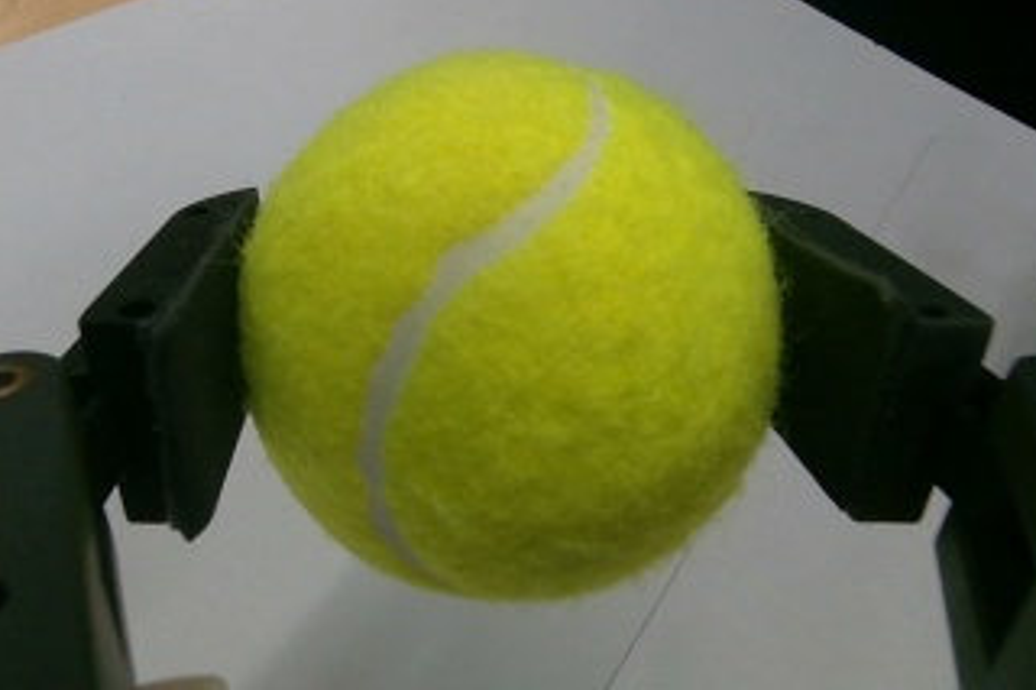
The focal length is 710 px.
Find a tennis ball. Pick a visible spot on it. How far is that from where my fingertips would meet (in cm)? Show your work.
Where the fingertips would meet: pixel (480, 271), depth ~ 10.8 cm
Tennis ball: pixel (509, 293), depth ~ 7.3 cm
Ahead = object depth - fingertip depth = 7.3 - 10.8 = -3.5 cm
Right of the fingertips ~ 0.1 cm
Down from the fingertips ~ 0.4 cm
Distance = sqrt(ahead**2 + right**2 + down**2) = sqrt((-3.5)**2 + 0.1**2 + 0.4**2) = 3.5 cm
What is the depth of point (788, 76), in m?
0.369
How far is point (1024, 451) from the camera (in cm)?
6.5
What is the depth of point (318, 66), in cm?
29.9
